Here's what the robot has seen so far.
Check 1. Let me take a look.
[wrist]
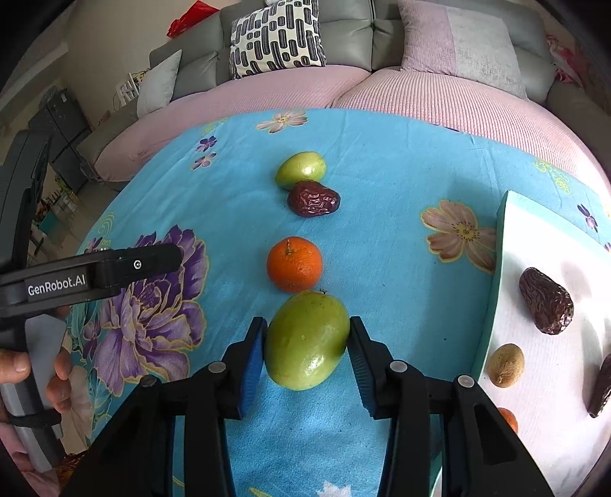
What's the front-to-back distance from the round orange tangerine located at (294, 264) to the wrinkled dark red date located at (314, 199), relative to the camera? approximately 1.6 inches
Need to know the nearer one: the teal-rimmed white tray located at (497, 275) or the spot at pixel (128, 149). the teal-rimmed white tray located at (497, 275)
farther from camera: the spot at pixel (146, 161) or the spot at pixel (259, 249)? the spot at pixel (146, 161)
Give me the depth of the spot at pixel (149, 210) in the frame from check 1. approximately 10.7 inches
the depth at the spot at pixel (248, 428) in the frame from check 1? approximately 4.6 inches
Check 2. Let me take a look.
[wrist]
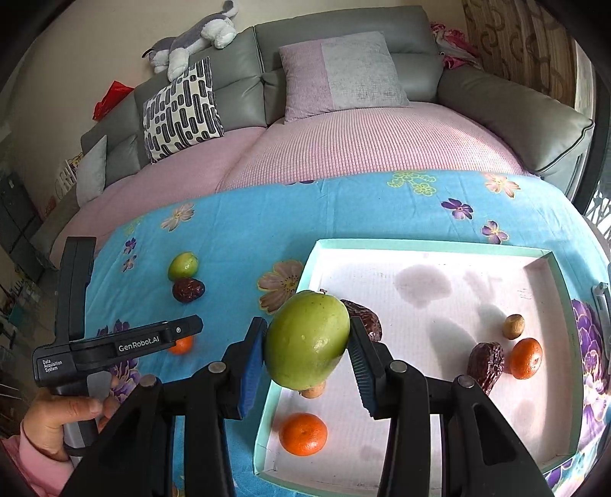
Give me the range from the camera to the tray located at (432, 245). approximately 8.3 inches
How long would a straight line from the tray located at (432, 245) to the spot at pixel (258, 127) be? approximately 35.3 inches
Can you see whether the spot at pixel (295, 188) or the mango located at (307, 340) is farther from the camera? the spot at pixel (295, 188)
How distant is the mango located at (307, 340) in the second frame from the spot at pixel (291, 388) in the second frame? approximately 1.2 inches
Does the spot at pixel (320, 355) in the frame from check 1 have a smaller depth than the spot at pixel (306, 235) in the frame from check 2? yes
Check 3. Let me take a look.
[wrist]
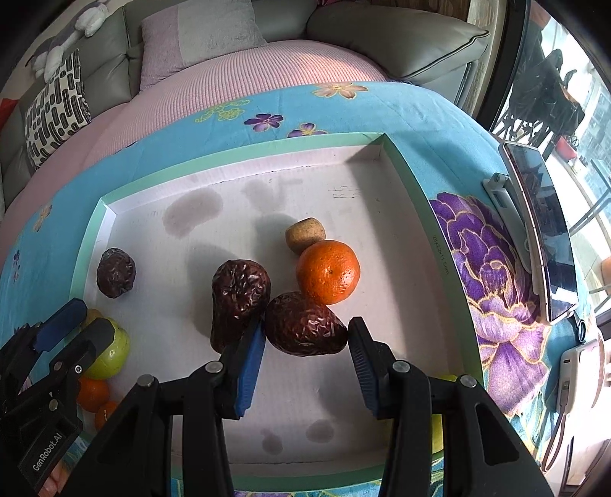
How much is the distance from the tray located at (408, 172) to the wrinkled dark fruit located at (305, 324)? approximately 5.2 inches
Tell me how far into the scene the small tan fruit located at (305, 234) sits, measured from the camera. approximately 5.5 inches
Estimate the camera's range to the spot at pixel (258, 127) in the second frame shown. approximately 33.3 inches
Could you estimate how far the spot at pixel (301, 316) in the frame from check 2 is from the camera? approximately 4.0 inches
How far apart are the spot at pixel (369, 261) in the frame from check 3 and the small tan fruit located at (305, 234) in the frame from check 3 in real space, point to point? approximately 1.8 inches
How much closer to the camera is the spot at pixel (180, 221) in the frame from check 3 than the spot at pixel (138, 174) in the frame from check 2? 24.1 inches
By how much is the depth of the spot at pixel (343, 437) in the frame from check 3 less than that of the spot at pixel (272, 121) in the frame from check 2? 28.8 inches
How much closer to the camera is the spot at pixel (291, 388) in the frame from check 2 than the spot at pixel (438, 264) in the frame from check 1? 2.0 inches
